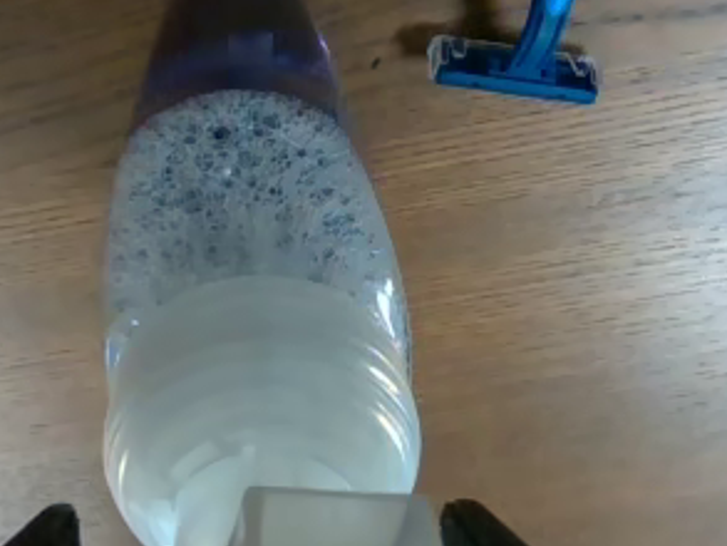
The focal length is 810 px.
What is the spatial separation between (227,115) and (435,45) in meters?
0.105

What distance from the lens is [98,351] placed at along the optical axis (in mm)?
240

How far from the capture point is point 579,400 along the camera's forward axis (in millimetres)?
273

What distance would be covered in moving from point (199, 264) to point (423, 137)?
12.1cm

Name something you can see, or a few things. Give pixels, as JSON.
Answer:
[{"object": "clear bottle", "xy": [249, 284]}]

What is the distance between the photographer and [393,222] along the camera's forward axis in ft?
0.750

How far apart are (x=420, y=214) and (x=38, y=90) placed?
10.8 centimetres

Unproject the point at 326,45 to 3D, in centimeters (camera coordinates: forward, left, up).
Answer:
(19.8, 1.0, 5.6)

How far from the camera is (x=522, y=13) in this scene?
20.2cm

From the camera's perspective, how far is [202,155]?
109 mm

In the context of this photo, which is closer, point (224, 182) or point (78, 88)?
point (224, 182)

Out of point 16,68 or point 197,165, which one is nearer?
point 197,165

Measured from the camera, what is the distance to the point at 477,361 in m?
0.259

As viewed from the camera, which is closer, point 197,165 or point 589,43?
point 197,165

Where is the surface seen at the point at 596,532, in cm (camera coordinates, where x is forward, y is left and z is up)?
(30.8, -8.4, -9.5)

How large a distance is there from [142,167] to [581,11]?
0.443 ft

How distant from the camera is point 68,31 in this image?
0.190 meters

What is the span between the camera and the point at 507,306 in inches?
9.80
